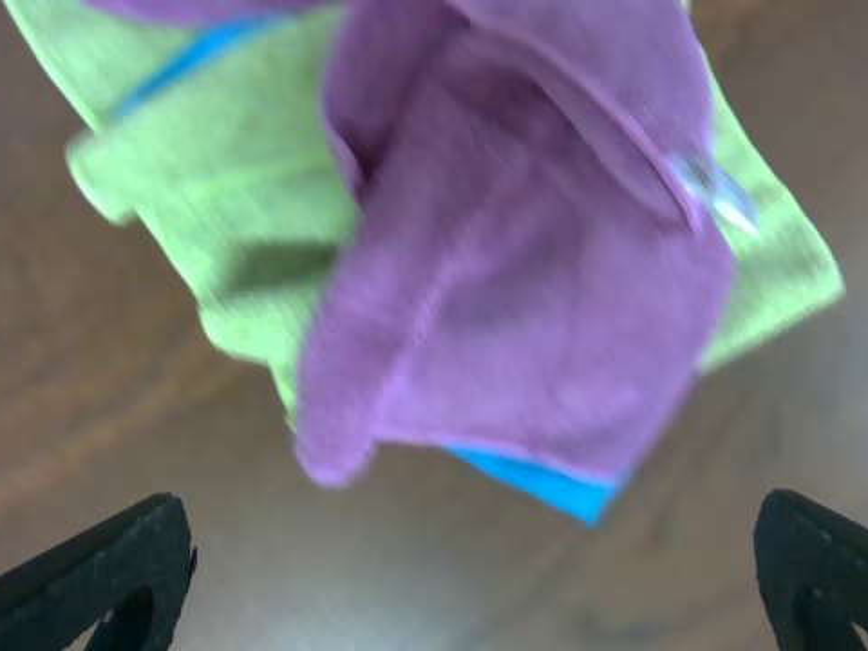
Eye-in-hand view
If I wanted my jaws lined up with the green cloth at <210, 163>, how far would I slide sideways? 0.109 meters left
lateral delta fingertips to the blue cloth at <581, 498> 0.053 meters right
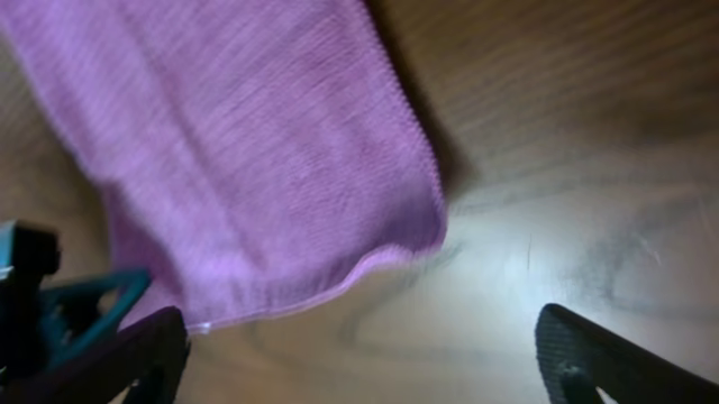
If I wanted my jaws lined up with the purple cloth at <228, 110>, how far would I slide sideways? 0.073 meters left
